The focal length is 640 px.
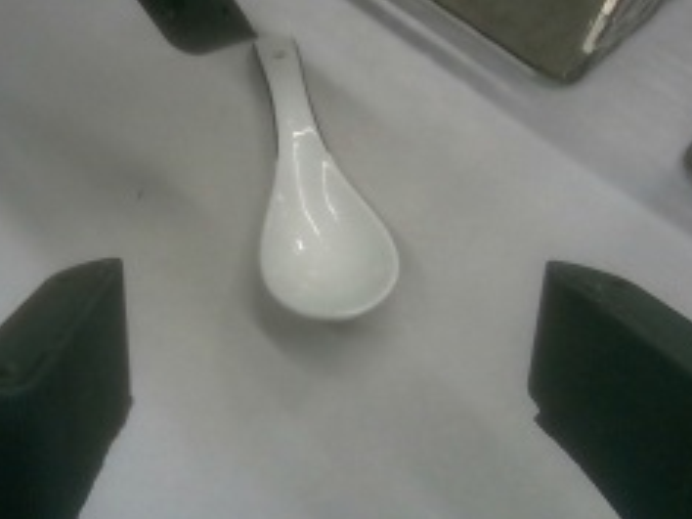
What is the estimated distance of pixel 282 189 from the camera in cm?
21.5

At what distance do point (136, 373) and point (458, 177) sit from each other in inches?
5.17

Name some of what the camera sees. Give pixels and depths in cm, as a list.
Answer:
- spoon (326, 233): 20.7 cm

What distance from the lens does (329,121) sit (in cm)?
24.4

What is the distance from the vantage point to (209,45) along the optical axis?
0.164 metres

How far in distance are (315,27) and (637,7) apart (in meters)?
0.121

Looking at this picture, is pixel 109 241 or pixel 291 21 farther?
pixel 291 21

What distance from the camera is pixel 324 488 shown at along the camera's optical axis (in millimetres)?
185

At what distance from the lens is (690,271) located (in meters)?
0.224

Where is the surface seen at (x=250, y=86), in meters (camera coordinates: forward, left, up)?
(0.251, 0.038, 0.069)

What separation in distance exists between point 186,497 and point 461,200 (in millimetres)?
135

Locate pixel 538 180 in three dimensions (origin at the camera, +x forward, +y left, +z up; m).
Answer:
(0.237, -0.068, 0.028)

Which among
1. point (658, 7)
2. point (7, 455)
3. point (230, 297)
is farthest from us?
point (658, 7)

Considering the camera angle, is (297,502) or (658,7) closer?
(297,502)

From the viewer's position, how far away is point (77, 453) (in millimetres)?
74

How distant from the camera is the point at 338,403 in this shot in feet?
0.643

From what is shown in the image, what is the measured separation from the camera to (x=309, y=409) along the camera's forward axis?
195mm

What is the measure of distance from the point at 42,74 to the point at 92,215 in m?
0.075
